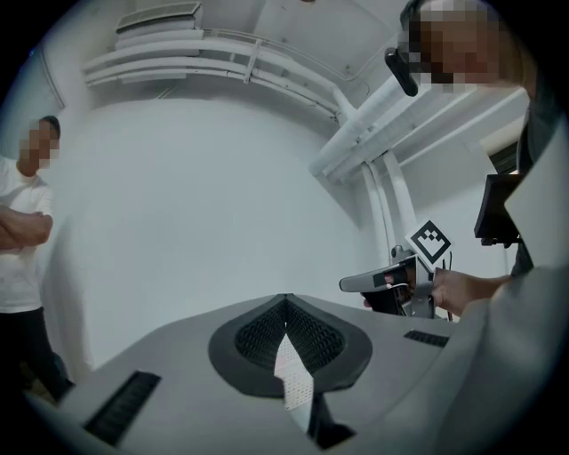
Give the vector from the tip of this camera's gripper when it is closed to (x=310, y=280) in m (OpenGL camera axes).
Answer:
(0.150, -0.277, -0.693)

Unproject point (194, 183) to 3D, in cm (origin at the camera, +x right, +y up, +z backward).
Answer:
(-51.7, 25.1, -65.5)

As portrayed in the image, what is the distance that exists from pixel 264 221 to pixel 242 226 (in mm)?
132

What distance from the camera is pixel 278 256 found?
75.5 centimetres

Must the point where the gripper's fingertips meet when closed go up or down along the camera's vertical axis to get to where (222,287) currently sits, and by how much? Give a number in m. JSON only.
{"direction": "down", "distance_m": 0.238}

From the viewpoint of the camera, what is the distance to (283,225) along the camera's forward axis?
821 mm

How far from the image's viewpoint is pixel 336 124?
4.746ft

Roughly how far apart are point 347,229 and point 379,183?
44.1 cm

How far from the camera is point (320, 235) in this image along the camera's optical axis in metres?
0.928

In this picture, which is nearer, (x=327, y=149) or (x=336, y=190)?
(x=327, y=149)

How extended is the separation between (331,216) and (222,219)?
30.61 inches

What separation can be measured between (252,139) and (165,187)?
27.47 inches

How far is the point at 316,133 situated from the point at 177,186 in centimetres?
144.3

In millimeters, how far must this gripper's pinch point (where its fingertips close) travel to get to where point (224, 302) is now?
633

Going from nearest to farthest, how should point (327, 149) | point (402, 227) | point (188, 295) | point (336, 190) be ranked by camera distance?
point (188, 295)
point (402, 227)
point (327, 149)
point (336, 190)

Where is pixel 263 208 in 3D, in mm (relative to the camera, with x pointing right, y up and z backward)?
(-132, 117, -794)

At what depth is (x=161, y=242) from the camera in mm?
518

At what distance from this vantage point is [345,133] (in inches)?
28.34

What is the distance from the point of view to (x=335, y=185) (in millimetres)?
1162

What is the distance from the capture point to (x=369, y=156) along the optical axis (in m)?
0.816

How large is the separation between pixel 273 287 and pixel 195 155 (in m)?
0.936

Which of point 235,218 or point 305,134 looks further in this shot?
point 305,134

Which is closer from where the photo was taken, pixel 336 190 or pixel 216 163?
pixel 216 163

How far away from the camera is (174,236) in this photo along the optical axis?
0.552 meters

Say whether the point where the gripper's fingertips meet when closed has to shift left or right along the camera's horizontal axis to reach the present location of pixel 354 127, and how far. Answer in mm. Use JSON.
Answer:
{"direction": "right", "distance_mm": 407}

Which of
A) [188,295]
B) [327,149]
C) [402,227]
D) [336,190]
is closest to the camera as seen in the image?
[188,295]

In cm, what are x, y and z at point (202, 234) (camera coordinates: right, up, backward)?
(-41.9, -3.2, -61.3)
